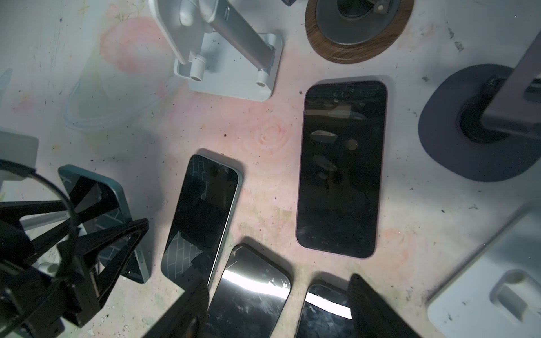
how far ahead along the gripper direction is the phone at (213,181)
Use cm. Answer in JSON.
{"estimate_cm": 12.9}
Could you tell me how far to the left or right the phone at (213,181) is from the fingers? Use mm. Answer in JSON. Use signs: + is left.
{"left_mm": 68}
